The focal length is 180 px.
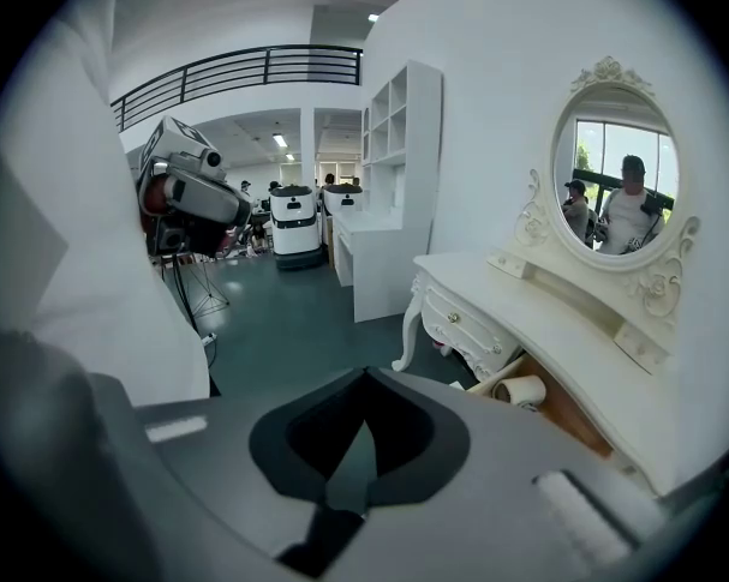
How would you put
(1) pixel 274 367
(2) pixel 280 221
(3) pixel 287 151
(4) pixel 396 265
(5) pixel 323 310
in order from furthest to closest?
(3) pixel 287 151 > (2) pixel 280 221 > (5) pixel 323 310 > (4) pixel 396 265 > (1) pixel 274 367

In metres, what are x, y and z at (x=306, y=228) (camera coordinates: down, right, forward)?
(-0.835, -0.776, 2.299)

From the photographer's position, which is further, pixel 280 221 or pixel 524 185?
pixel 280 221

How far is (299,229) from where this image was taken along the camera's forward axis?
2.245 metres

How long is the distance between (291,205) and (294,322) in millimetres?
1470

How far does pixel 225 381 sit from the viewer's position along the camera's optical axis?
99.7 centimetres

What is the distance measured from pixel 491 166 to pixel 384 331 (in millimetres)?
1320

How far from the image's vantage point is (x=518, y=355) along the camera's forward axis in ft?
1.239

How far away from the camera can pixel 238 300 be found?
1.815m

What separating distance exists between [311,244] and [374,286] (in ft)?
4.722

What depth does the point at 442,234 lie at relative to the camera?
3.916ft

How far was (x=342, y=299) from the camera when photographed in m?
1.859

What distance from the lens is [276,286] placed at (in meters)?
2.085

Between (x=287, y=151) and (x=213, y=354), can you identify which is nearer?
(x=213, y=354)

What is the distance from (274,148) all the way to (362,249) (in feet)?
14.543

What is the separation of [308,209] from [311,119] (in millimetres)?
1778

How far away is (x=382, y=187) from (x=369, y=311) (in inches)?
50.86

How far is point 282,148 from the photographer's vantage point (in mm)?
3491

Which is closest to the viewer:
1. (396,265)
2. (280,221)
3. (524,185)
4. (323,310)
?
(524,185)

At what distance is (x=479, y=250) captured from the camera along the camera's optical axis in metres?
0.871

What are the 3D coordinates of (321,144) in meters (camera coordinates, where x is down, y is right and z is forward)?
(-3.478, -1.046, 3.541)

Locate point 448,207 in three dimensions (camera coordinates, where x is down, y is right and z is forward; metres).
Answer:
(-0.563, 0.563, 1.081)

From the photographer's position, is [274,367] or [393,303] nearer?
[274,367]
